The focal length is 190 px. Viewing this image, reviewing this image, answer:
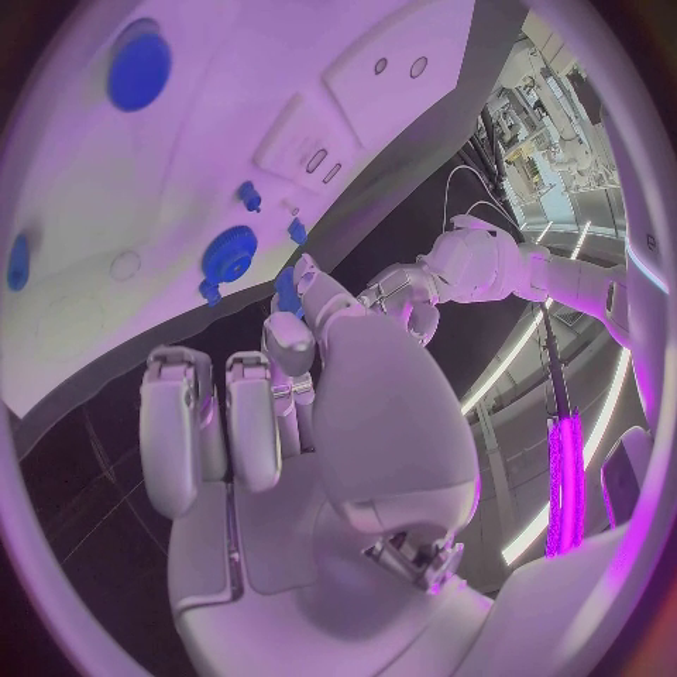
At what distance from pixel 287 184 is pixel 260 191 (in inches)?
1.18

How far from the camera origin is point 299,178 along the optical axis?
0.151 meters

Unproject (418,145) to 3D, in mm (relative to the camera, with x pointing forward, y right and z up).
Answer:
(250, 150, 273)

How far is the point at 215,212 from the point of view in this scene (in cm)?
11.9

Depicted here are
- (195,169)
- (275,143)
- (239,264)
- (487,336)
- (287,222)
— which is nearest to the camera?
(195,169)

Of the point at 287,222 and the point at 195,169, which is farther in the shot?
the point at 287,222

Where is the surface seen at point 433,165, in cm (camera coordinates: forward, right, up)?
(39.9, 27.8, 38.3)

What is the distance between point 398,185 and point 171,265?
0.464 metres

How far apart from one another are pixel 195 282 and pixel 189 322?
79 millimetres

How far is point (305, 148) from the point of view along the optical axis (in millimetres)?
123

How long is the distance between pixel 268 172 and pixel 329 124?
59mm

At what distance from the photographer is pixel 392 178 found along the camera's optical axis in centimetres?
32.4

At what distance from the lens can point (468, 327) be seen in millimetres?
1015

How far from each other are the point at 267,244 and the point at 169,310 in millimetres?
135

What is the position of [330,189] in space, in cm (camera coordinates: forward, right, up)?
(20.7, -0.3, 14.7)

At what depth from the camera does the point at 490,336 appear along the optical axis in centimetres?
104.1

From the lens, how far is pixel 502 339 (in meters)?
1.052

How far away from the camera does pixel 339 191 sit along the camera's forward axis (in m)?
0.239

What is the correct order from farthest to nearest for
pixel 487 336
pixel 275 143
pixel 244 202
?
pixel 487 336 > pixel 244 202 > pixel 275 143

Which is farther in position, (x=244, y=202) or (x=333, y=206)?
(x=333, y=206)

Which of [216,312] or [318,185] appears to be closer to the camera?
[318,185]

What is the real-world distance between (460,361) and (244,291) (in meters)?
1.262

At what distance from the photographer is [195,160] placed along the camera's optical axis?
0.240 ft
